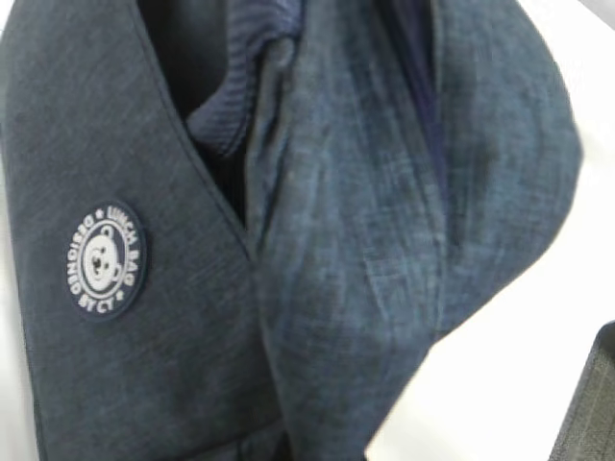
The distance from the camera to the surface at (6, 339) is 18cm.
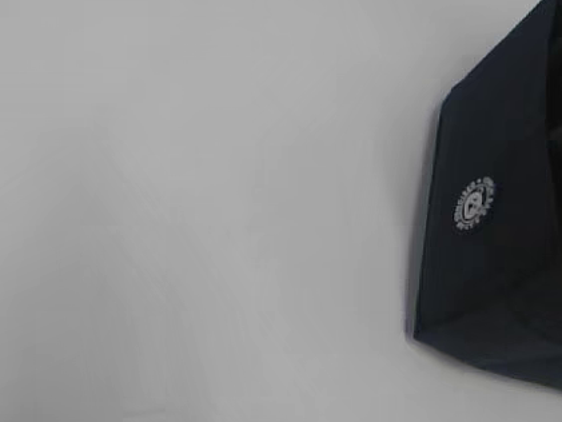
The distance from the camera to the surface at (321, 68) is 51cm.
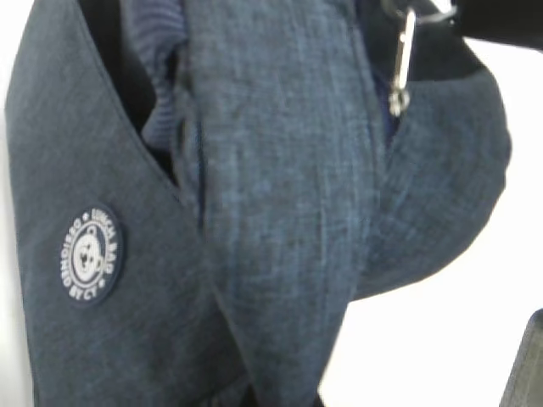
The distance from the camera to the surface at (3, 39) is 26cm.
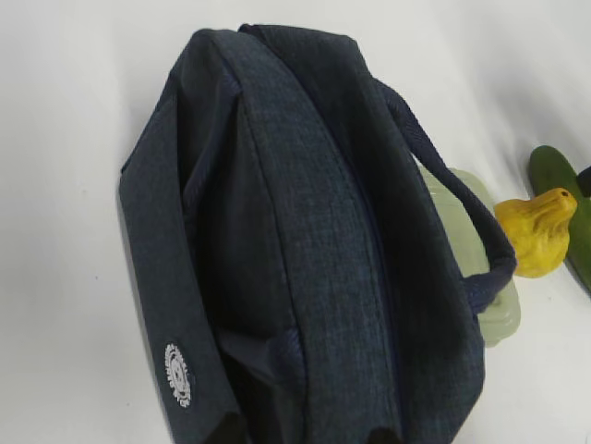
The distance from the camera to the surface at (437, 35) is 50cm.
